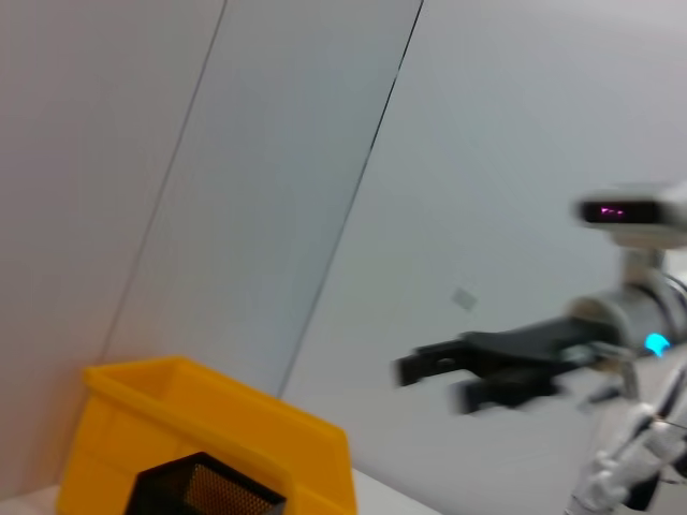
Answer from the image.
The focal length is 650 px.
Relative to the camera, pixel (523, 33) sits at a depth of 837mm.
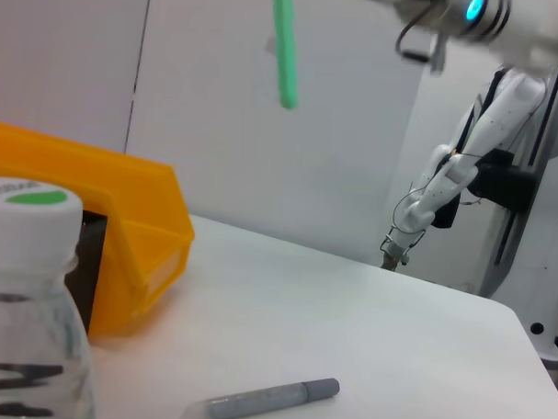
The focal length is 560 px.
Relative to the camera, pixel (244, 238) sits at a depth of 782mm.
